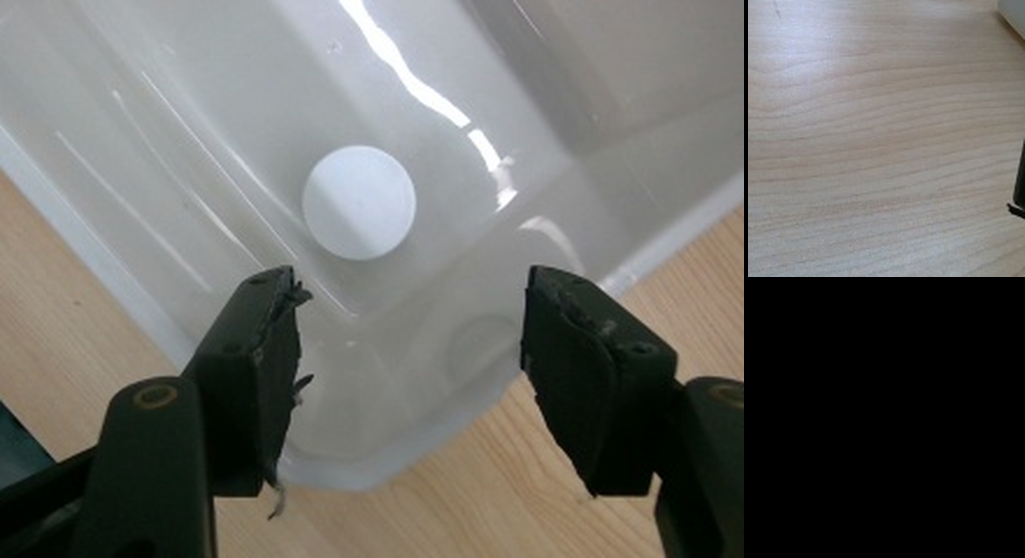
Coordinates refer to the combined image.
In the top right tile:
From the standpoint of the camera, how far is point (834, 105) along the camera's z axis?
0.600ft

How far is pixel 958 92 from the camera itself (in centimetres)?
22.5

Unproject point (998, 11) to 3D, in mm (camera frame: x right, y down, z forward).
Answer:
(86, -101, 313)

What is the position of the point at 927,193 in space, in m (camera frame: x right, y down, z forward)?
(0.017, 0.024, 0.167)

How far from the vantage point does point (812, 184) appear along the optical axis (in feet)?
0.48

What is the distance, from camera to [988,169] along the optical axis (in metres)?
0.19

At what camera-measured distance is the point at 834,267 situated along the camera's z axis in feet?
0.42

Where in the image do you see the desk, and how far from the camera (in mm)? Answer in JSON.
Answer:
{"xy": [812, 97], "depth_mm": 181}

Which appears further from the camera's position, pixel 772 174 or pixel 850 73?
pixel 850 73

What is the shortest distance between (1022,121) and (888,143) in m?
0.09

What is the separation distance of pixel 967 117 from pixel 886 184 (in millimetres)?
73

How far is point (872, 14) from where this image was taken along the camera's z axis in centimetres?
25.5

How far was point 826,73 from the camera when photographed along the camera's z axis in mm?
198

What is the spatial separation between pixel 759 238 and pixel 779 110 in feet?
0.21

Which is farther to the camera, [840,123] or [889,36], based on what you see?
[889,36]

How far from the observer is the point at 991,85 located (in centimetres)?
24.2
